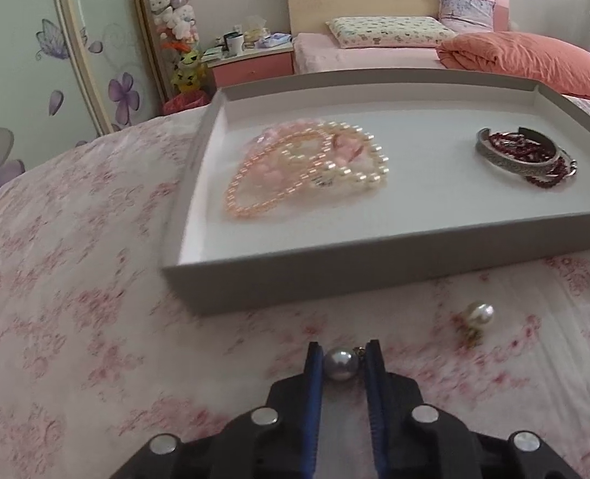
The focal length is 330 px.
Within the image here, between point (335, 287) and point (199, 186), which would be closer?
point (335, 287)

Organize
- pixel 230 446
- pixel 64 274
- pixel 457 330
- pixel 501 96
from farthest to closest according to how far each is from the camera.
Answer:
pixel 501 96 > pixel 64 274 > pixel 457 330 > pixel 230 446

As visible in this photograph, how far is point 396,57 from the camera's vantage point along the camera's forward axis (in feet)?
4.348

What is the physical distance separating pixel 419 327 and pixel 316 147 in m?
0.136

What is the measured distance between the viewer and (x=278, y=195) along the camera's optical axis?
18.6 centimetres

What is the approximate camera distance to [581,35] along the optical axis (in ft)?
5.376

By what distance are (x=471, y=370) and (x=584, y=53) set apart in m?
1.573

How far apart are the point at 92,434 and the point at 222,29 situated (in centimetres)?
221.8

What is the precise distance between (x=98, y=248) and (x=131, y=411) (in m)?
0.120

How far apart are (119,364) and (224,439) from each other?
10.3 cm

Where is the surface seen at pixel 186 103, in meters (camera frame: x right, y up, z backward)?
(-0.640, 0.784, -1.746)

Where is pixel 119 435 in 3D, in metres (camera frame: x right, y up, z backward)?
(-0.080, -0.081, -0.112)

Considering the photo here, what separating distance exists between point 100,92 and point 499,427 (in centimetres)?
166.9

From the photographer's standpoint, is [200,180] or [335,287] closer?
[335,287]

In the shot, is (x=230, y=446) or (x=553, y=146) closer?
(x=230, y=446)

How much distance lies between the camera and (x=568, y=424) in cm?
8.4

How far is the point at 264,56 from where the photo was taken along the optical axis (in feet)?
5.342

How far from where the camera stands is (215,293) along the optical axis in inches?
5.38

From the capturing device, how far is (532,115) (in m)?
0.261

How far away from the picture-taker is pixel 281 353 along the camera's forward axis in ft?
0.433

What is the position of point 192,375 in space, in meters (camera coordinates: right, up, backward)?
(-0.045, -0.056, -0.130)

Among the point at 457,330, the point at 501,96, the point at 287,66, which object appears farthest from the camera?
the point at 287,66

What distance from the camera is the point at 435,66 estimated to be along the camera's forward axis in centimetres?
124.6
